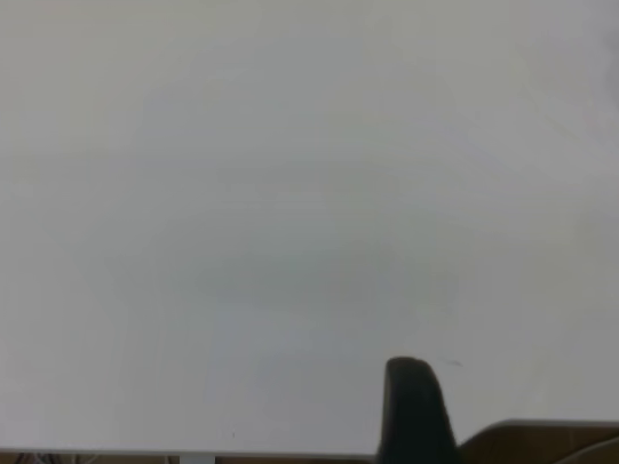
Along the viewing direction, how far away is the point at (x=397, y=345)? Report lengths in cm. 47.4 cm.
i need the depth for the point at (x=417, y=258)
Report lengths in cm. 50.3 cm.
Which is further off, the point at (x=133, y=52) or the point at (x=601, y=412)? The point at (x=133, y=52).
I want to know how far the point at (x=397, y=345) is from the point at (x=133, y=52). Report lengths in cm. 32.9 cm.
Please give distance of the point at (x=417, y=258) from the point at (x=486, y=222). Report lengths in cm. 6.0 cm.
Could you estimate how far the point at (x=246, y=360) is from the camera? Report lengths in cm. 47.0 cm.
